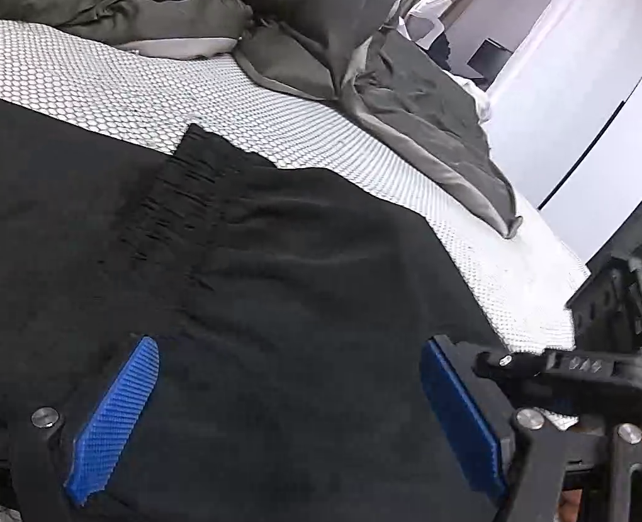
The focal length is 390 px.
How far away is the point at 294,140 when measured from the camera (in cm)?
55.1

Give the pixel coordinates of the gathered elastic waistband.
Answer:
[174, 203]

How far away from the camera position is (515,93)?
6.863 ft

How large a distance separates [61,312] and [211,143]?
0.160 m

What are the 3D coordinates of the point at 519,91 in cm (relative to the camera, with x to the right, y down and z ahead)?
(130.7, -105.8, 208.3)

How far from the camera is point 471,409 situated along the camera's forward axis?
3.05 inches

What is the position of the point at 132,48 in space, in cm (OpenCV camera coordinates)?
(-29.3, -33.3, 48.6)

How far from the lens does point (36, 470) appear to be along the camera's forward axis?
0.160ft

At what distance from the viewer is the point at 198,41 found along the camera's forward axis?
1.878 ft

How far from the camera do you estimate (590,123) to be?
1968 millimetres

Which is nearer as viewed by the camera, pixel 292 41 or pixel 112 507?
pixel 112 507

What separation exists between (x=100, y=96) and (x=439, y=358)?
0.410 metres

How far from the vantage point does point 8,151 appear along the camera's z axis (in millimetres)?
187

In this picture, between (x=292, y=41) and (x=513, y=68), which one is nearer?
(x=292, y=41)

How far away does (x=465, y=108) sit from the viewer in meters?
1.118

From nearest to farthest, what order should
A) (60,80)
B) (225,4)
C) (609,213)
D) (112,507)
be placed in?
(112,507), (60,80), (225,4), (609,213)

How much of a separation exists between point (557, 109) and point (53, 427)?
2.751m

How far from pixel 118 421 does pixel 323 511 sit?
4.72 inches
